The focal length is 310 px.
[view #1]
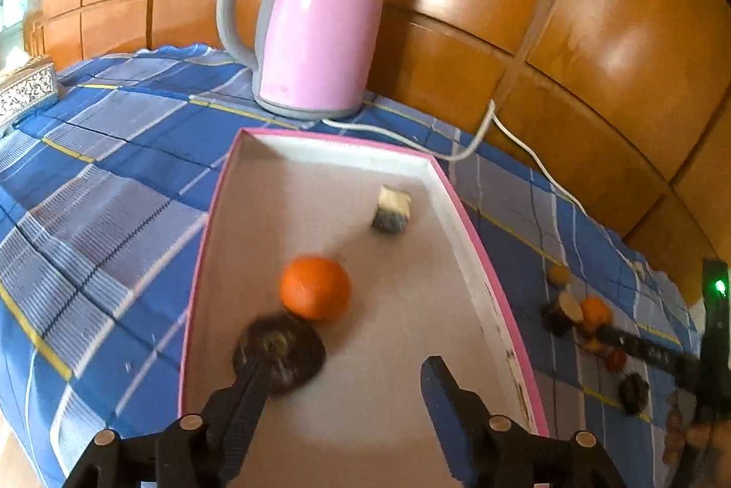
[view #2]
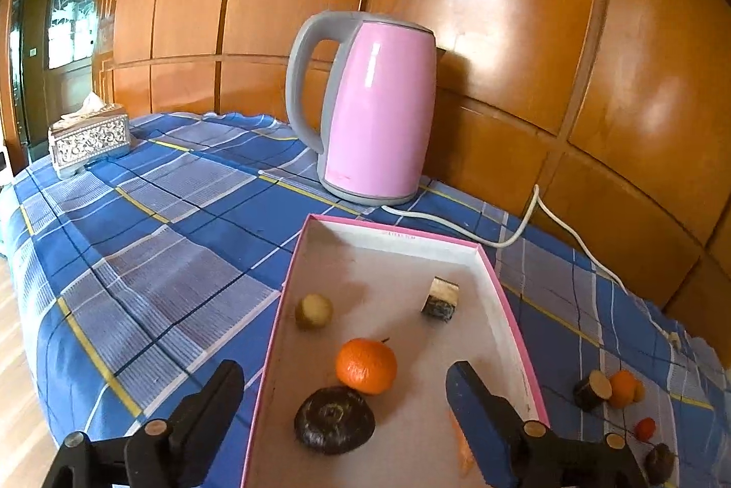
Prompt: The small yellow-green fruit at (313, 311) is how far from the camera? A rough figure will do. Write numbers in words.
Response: Twenty-two centimetres

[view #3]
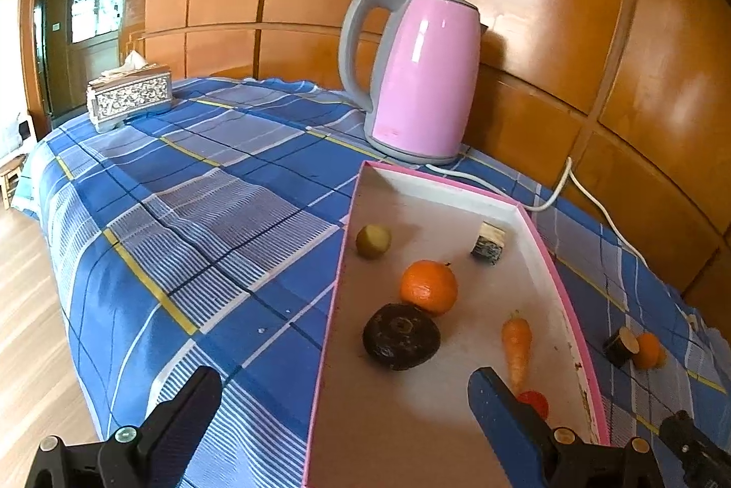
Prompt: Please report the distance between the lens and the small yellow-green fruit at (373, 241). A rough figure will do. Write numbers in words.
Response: Twenty-three centimetres

